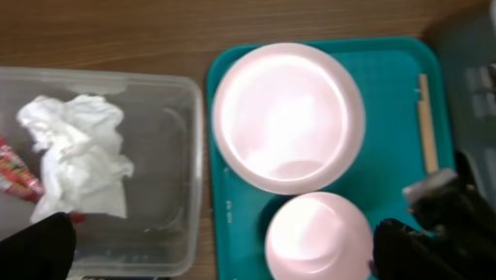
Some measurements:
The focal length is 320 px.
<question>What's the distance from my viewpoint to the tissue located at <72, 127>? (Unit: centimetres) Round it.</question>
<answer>It's 33 cm away.</answer>
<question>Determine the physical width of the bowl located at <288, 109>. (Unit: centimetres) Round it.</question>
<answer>About 19 cm across.</answer>
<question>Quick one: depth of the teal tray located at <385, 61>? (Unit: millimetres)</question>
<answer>Somewhere near 420 mm.</answer>
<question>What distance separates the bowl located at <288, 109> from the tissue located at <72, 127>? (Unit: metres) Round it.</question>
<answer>I'd say 0.26 m.</answer>
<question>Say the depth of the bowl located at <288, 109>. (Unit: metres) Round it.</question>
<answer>I'd estimate 0.40 m.</answer>
